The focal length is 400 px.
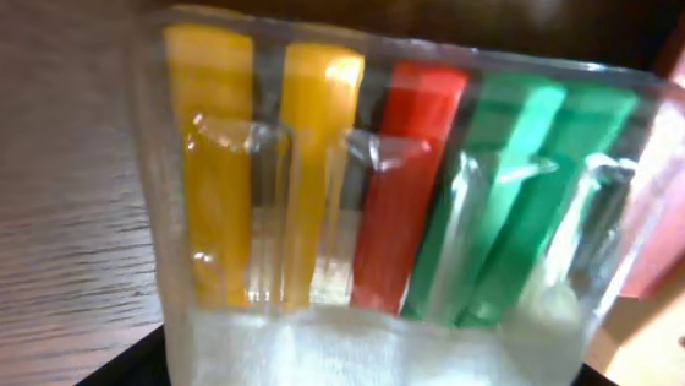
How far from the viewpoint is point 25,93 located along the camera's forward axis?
0.07 m

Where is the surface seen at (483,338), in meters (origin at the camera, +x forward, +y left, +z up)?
(0.069, -0.025, -0.026)

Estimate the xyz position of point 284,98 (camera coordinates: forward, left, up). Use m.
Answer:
(0.057, 0.008, 0.013)

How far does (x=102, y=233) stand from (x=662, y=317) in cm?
12.1

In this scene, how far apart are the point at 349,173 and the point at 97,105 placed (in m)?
0.05

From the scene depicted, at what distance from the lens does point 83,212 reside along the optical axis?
0.08 metres

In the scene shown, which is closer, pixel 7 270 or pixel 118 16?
pixel 118 16

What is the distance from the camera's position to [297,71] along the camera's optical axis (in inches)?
2.16

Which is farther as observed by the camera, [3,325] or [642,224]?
[3,325]

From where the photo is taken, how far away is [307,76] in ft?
0.18

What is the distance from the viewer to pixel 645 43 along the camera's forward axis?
0.07m

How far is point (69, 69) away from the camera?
0.213 ft

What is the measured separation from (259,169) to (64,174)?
0.04 metres

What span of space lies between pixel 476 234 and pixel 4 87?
0.268 ft

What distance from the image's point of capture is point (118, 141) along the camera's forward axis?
7.3 cm

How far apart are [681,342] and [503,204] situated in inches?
2.66

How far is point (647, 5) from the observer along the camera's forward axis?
2.44 inches

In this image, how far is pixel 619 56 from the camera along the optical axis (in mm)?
67

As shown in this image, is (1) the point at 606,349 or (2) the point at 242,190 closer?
(2) the point at 242,190

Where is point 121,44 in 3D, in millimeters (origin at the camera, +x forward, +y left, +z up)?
(63, 35, 24)
